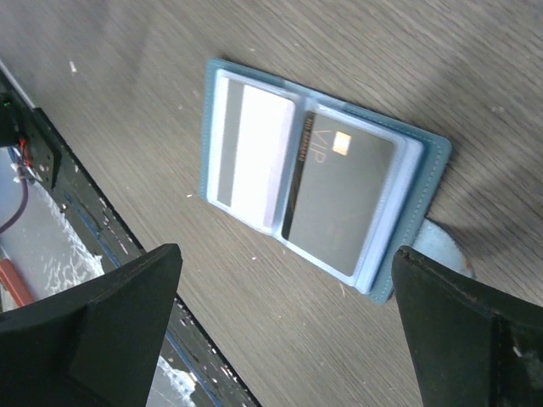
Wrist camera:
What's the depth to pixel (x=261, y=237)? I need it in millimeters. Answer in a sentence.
Along the camera's viewing axis, pixel (x=261, y=237) is 268 mm out.

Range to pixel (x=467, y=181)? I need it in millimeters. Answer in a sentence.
Seen from the camera, pixel (x=467, y=181) lies at a depth of 164 mm.

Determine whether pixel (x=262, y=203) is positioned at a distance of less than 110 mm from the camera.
Nope.

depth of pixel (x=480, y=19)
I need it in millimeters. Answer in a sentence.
The z-distance from the camera to pixel (x=480, y=19) is 143 mm.

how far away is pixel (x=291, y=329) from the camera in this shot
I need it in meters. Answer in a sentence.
Measured from the camera, pixel (x=291, y=329) is 0.278 m away.

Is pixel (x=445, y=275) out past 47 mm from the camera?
Yep.

